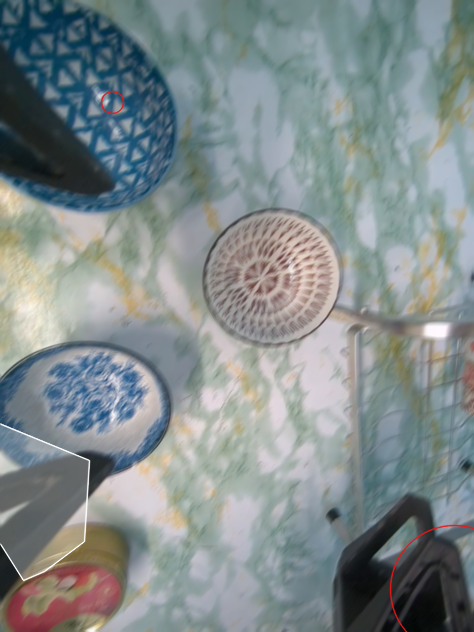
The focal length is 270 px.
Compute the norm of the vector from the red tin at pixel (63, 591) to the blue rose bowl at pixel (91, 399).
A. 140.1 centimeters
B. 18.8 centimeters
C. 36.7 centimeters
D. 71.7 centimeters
B
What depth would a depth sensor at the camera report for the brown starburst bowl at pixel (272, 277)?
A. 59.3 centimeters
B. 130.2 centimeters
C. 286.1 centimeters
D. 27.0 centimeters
D
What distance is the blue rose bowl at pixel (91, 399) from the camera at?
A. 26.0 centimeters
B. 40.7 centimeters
A
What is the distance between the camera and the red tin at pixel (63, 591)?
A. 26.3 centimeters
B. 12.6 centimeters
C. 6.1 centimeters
A
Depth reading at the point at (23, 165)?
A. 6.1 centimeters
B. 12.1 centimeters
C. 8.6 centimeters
C
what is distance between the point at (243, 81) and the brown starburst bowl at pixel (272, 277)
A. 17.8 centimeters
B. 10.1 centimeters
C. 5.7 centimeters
A
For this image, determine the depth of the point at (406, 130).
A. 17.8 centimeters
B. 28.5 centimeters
B
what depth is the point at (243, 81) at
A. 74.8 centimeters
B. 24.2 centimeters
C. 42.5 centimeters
B
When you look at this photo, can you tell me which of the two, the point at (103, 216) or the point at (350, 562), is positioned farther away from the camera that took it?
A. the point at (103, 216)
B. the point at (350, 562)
A
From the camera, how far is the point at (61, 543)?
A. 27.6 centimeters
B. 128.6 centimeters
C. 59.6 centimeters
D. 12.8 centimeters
A
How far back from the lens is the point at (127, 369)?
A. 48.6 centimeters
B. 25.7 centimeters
B
